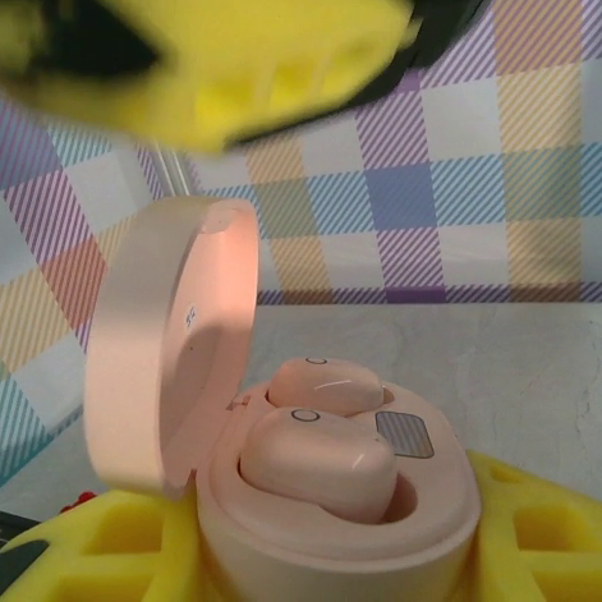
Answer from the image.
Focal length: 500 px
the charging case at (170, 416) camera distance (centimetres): 6.8
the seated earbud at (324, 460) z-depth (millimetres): 61
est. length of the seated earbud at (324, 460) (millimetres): 20
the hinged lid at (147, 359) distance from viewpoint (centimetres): 5.1
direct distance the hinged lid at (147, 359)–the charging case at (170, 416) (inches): 0.8
